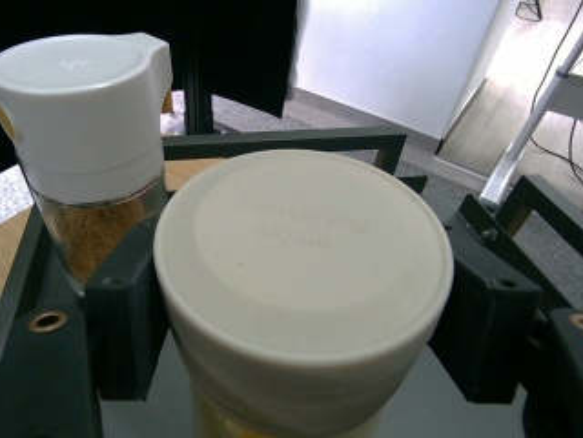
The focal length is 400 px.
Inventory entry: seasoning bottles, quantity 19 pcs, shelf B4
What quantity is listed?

The listed quantity is 19 pcs.

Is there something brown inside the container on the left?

Yes, there is something brown inside it.

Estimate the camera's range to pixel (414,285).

6.7 centimeters

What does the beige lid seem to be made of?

It seems to be made of plastic.

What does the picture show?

A dark gripper is around a container with a beige lid, with a white-topped jar of brown contents beside it and a room in the background.

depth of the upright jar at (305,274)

6.5 centimeters

